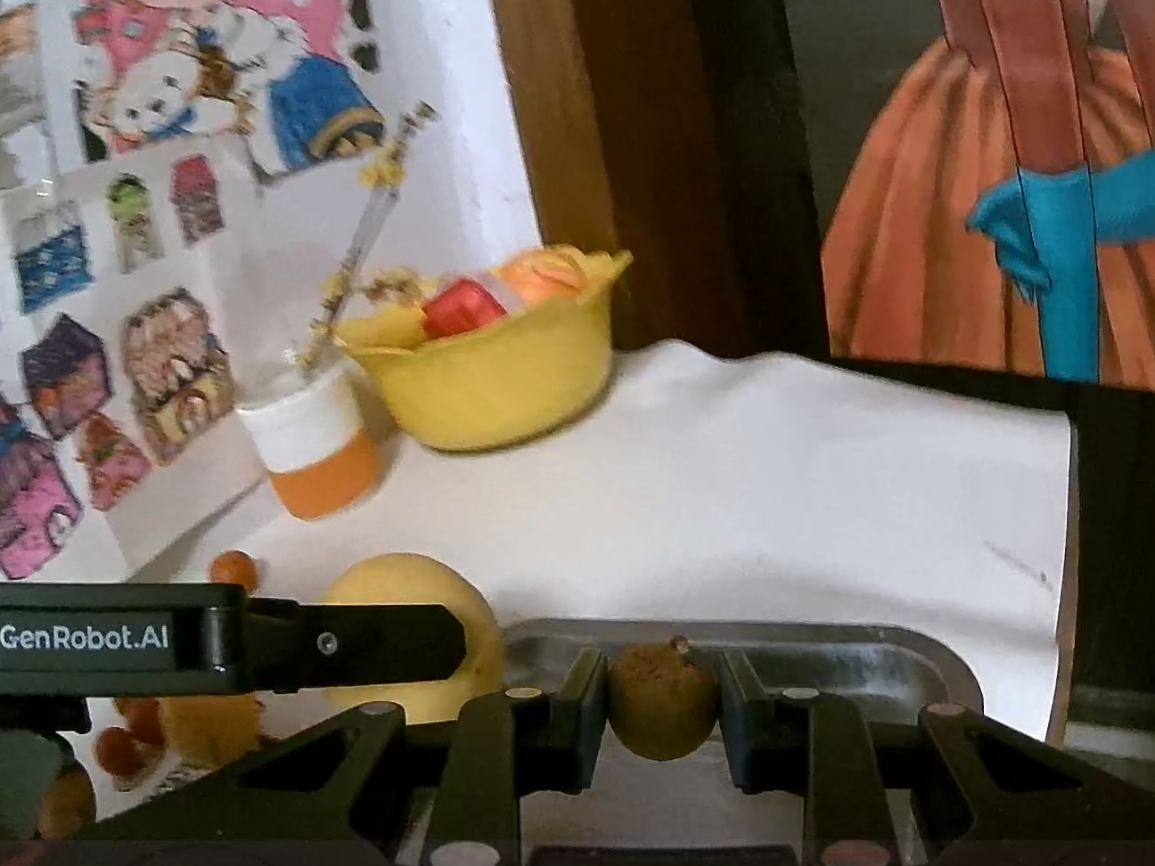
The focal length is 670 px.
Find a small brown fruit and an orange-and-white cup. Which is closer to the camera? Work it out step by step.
Small brown fruit: at (661, 699), depth ~ 11.5 cm
Orange-and-white cup: at (321, 450), depth ~ 39.1 cm
Compare the depths: 11.5 < 39.1
Answer: small brown fruit
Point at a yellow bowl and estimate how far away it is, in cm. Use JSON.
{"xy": [495, 388], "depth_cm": 40.4}
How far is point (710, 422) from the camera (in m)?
0.435
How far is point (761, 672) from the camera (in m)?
0.233
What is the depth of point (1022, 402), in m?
0.644
